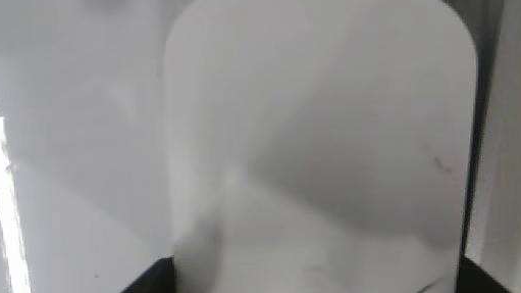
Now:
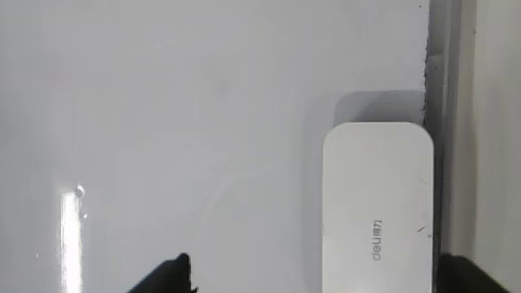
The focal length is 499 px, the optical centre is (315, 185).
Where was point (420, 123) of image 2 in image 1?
out of view
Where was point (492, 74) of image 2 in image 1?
out of view
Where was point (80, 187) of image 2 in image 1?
out of view
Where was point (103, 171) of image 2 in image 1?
out of view
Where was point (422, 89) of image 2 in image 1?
out of view
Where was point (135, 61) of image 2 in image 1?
out of view
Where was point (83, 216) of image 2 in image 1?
out of view
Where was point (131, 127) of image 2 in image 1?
out of view
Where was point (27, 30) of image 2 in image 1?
out of view
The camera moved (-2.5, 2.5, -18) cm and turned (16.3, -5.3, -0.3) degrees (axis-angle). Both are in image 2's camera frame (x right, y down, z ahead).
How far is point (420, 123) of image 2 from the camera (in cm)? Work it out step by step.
Match in image 1: out of view, so can't triangulate
Estimated depth ~ 29.7 cm
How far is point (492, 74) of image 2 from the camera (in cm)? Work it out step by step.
Match in image 1: out of view, so can't triangulate
Estimated depth ~ 29.5 cm
